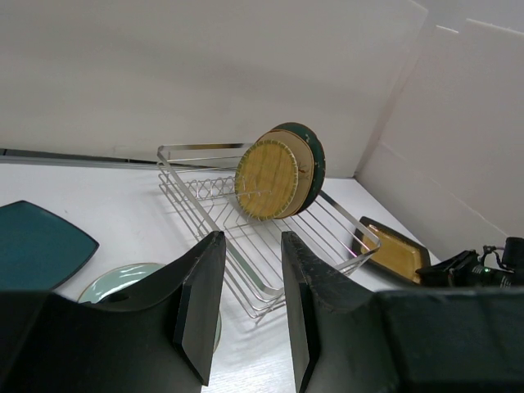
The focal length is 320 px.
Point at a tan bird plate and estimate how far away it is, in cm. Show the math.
Position in the image: (266, 176)
Endpoints: (266, 140), (266, 219)
Size in the image = 219 − 140 = 79 px
True size ≈ 17.3 cm
Distance = focal length × true size / size in the image = 320 × 17.3 / 79 = 70.1 cm
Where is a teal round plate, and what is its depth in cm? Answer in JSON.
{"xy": [297, 128], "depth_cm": 68.7}
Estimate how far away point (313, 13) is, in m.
0.75
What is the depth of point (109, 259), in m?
0.52
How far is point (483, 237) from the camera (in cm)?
81.8
